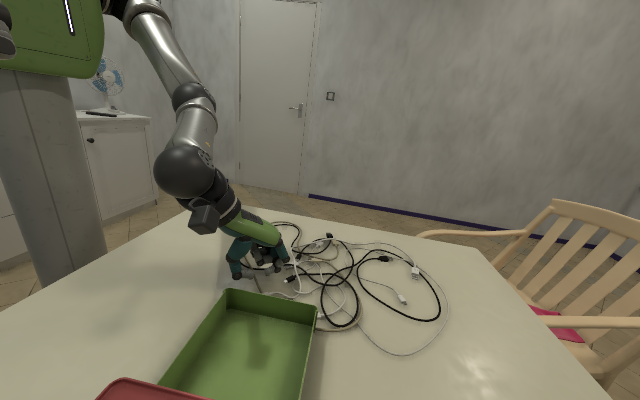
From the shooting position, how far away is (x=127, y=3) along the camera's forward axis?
1.814 feet

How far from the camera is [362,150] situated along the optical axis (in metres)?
2.633

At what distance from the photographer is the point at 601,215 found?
847 millimetres

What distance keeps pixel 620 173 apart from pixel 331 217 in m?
2.899

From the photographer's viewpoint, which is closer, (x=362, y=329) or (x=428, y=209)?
(x=362, y=329)

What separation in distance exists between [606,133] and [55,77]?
12.293 feet

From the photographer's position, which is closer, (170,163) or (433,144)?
(170,163)

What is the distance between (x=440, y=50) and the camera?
2.206 m

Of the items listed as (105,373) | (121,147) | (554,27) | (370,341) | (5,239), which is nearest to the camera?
(105,373)

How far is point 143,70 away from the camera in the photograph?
2.265 metres

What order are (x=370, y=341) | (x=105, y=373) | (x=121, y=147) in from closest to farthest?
(x=105, y=373) < (x=370, y=341) < (x=121, y=147)

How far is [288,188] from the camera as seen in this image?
2956 mm

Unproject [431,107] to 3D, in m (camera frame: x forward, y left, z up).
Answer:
(2.377, -1.143, 0.948)

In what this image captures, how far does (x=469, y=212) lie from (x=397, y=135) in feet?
4.030

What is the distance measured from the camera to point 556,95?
2176 millimetres

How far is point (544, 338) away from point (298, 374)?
429 millimetres

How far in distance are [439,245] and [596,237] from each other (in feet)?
10.765

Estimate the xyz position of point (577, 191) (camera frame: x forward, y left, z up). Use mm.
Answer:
(2416, -2683, 89)

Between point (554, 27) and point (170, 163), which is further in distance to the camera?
point (554, 27)

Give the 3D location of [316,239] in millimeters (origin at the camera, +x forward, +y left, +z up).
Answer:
(608, 9, -104)

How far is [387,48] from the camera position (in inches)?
89.36

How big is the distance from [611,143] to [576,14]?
1.235 metres

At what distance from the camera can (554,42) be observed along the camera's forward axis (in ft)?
6.734
